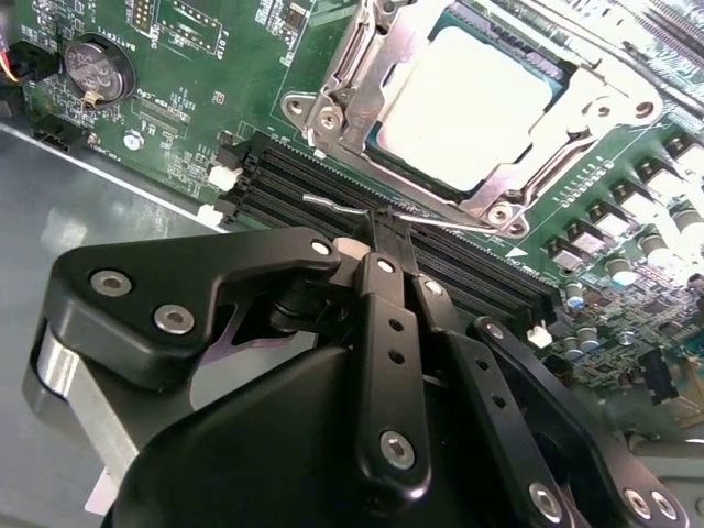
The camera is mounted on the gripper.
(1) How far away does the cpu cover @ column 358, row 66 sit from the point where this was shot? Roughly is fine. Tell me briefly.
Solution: Roughly 13 centimeters.
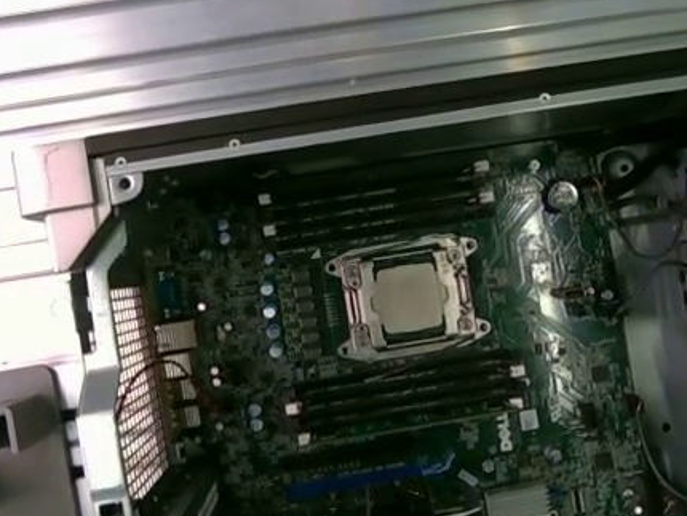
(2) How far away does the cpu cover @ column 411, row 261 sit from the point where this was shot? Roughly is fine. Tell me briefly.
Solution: Roughly 42 centimeters.
